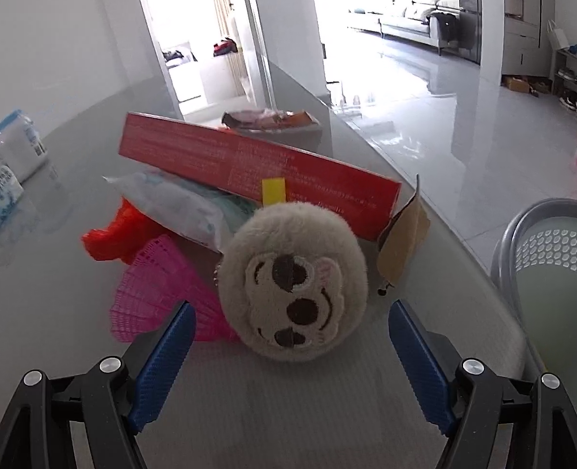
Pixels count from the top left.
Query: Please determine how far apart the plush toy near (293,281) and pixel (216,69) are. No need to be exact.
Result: 794 mm.
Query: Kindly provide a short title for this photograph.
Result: Gripper Approaching a Cluttered Tabletop
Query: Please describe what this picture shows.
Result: A two-fingered gripper with blue pads is positioned over a grey tabletop holding a pile of assorted items, with a shiny tiled floor beyond.
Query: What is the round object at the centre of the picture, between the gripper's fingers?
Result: A fluffy toy with dark spots
